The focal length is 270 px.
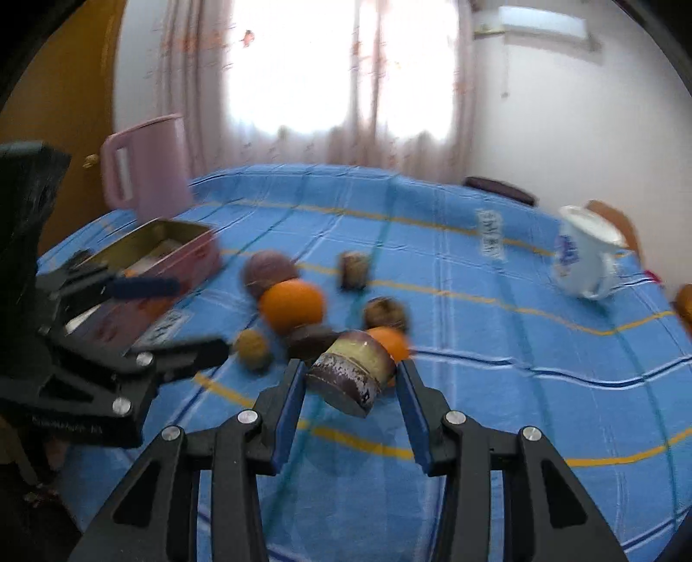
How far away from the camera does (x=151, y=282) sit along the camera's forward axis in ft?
0.481

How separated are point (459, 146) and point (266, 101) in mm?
1732

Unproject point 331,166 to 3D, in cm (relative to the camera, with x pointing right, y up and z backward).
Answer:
(-3.1, 23.8, -44.0)

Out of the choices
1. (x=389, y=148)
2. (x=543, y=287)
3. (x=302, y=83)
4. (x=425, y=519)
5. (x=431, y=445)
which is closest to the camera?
(x=431, y=445)

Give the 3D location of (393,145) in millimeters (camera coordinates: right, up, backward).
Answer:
(296, 1000, -1529)

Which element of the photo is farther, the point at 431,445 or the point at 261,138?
the point at 261,138

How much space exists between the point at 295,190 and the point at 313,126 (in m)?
0.998

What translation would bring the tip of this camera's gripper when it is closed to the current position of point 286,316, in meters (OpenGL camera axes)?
(-0.042, 0.024, -0.044)

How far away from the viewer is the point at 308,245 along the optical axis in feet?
1.039

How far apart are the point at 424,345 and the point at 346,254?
0.106m

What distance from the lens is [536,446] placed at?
56 millimetres

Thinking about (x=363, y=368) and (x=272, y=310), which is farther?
(x=272, y=310)

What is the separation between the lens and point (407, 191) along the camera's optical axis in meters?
0.380

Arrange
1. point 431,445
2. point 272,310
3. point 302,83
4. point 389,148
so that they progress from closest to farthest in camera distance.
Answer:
point 431,445, point 272,310, point 302,83, point 389,148

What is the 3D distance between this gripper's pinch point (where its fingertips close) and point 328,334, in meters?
0.036

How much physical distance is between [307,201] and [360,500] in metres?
0.418

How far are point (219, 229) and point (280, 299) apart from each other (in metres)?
0.262

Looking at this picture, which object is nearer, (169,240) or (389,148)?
(169,240)

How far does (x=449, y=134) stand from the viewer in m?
1.764

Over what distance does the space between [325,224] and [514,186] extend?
7.167ft

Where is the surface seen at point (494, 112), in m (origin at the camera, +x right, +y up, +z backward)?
(1.317, 1.669, -1.686)

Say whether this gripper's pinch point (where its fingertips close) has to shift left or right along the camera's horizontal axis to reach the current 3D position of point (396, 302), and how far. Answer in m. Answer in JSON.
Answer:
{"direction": "right", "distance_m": 0.035}

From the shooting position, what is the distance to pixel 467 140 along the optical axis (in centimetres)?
189.7

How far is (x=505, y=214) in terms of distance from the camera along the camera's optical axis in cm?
34.0

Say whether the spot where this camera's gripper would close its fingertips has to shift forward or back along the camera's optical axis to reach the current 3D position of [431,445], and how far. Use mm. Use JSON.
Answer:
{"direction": "back", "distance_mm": 60}

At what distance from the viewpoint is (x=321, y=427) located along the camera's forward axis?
139mm

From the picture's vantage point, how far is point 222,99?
78.2 cm
